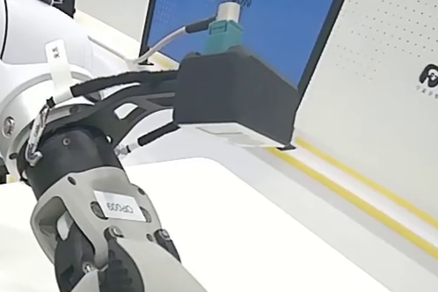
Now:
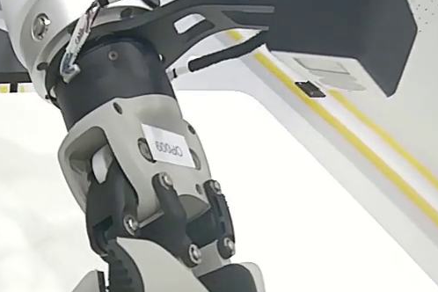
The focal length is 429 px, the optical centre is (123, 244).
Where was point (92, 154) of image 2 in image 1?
[57, 219]
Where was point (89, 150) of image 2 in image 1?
[54, 216]
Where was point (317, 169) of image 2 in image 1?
[282, 215]
